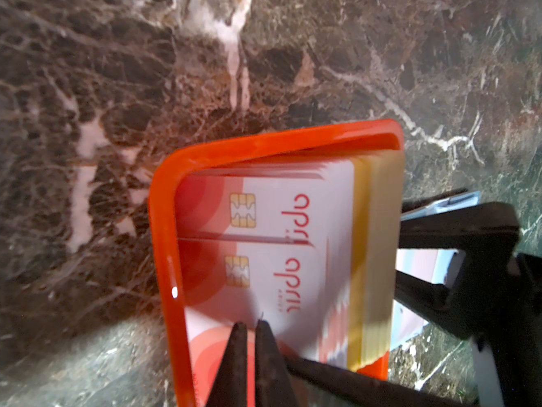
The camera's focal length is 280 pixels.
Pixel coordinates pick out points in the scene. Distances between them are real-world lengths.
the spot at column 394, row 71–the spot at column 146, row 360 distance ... 18.6 cm.
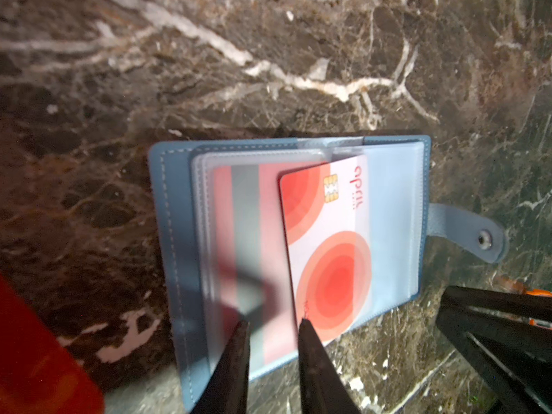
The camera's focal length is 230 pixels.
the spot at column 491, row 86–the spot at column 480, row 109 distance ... 2.2 cm.
